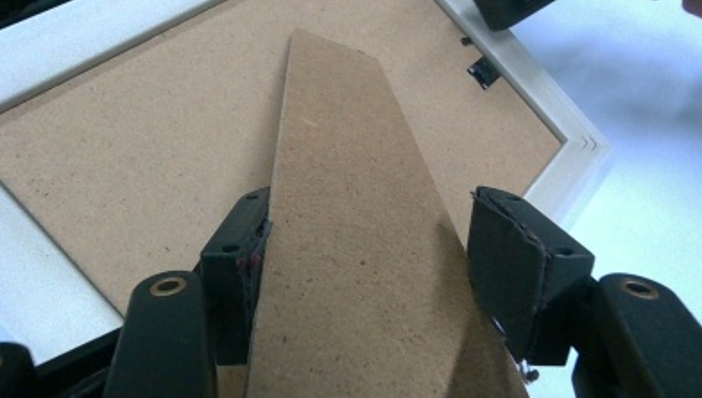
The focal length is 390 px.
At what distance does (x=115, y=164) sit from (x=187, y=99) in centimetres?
4.3

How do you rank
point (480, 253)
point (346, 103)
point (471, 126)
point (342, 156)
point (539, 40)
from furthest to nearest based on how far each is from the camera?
point (539, 40) → point (471, 126) → point (346, 103) → point (342, 156) → point (480, 253)

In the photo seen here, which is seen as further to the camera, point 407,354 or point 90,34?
point 90,34

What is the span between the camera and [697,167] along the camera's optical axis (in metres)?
0.233

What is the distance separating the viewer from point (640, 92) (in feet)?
0.884

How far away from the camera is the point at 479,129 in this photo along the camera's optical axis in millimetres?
206

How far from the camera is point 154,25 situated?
16.4 centimetres

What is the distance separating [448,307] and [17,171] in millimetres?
133

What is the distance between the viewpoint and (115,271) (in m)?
0.117

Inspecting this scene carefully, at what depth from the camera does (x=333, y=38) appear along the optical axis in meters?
0.205

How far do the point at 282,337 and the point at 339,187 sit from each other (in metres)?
0.046

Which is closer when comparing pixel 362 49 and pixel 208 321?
pixel 208 321

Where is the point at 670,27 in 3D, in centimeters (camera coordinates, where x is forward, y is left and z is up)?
(31.1, -25.0, 13.4)

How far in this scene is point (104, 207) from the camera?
12.5 cm

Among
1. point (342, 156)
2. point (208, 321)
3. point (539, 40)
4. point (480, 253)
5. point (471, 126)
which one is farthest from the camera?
point (539, 40)

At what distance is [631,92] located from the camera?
0.269 metres

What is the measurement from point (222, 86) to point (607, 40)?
0.965 feet

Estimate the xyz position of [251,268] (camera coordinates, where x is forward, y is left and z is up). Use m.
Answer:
(0.074, 0.019, -0.013)

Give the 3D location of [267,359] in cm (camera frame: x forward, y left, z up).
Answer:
(6.3, 1.4, -2.7)

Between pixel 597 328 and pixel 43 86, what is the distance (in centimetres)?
17.9

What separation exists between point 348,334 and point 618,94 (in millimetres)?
285

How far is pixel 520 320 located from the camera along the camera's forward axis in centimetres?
7.6
